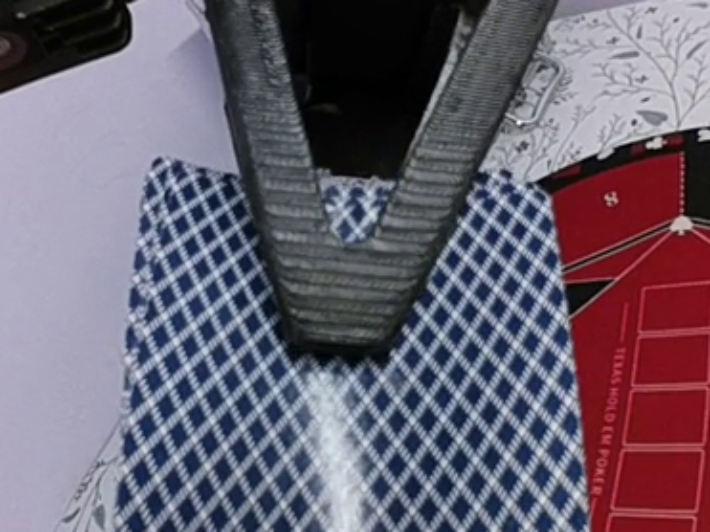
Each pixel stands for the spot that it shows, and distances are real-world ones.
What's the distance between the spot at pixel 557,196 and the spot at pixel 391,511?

around 0.449 m

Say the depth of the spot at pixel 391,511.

around 0.071 m

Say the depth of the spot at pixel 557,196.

around 0.485 m

